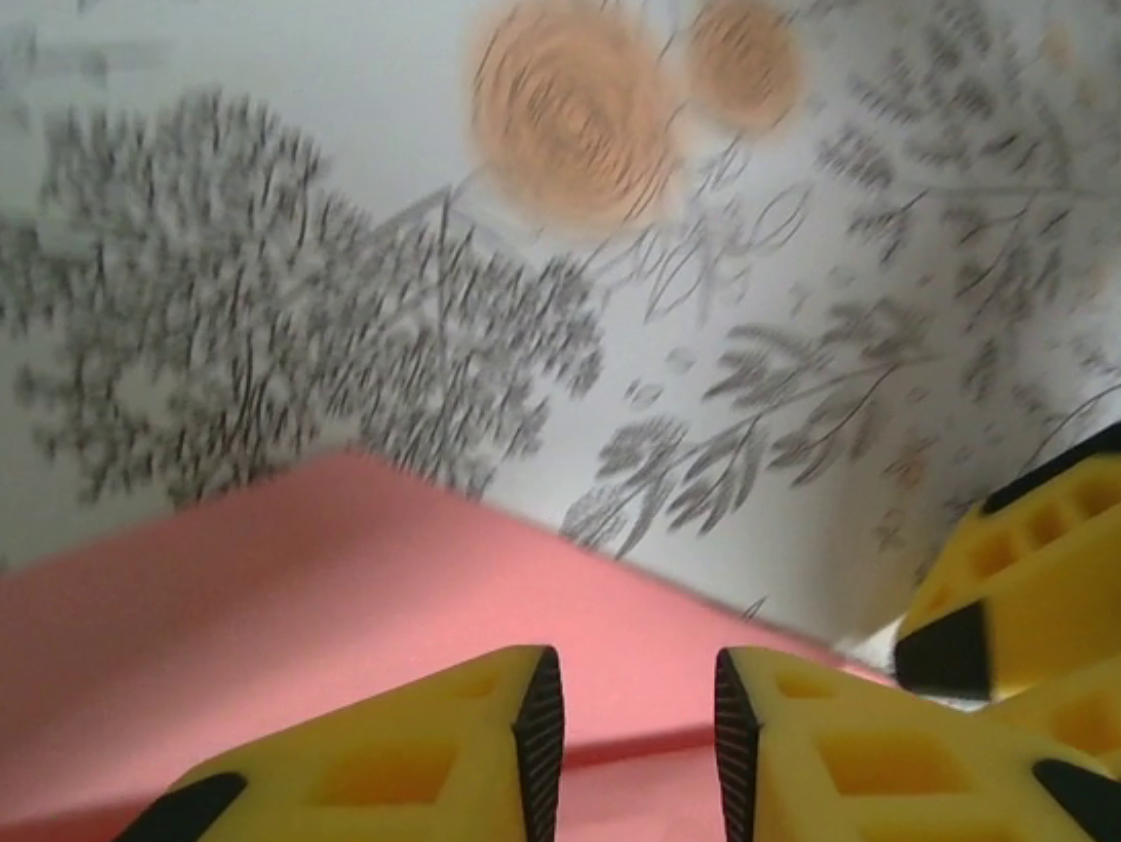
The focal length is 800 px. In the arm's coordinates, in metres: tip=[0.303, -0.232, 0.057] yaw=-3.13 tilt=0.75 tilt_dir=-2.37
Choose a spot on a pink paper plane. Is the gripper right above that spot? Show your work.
Pink paper plane: pixel (269, 596)
Where the gripper would land: (489, 611)
Error right in the picture: about -0.033 m
Error up in the picture: about 0.007 m
Picture right, in the arm's axes = (cos(yaw), sin(yaw)) = (cos(-3.13), sin(-3.13)) = (-1.000, -0.012)
Picture up, in the arm's axes = (-sin(yaw), cos(yaw)) = (0.012, -1.000)
Move = error right * picture right + error up * picture up = -0.033 * (-1.000, -0.012) + 0.007 * (0.012, -1.000) = (0.033, -0.007) m
Goal = tip + move = (0.303, -0.232) + (0.033, -0.007) = (0.336, -0.239) m
Distance to move = sqrt(0.033^2 + (-0.007)^2) = 0.034 m
Lined up (within 0.02 m)? 0.034 >= 0.02, so no
